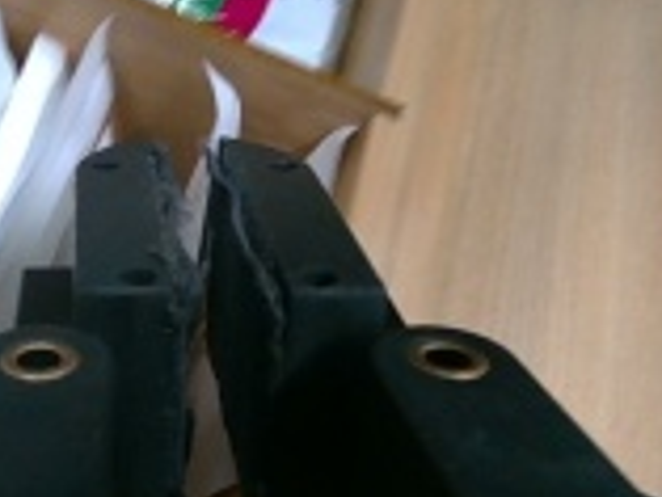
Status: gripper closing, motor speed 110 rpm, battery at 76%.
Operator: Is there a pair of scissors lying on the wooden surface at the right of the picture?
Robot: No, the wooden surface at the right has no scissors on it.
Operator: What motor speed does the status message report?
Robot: The status message reports a motor speed of 110 rpm.
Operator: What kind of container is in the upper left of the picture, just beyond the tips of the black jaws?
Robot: Box
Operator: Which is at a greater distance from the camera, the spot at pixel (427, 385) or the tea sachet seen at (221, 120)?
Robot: tea sachet seen at (221, 120)
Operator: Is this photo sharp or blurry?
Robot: The photo is rather blurry, with soft edges and little fine detail.
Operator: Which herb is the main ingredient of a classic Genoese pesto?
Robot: Basil
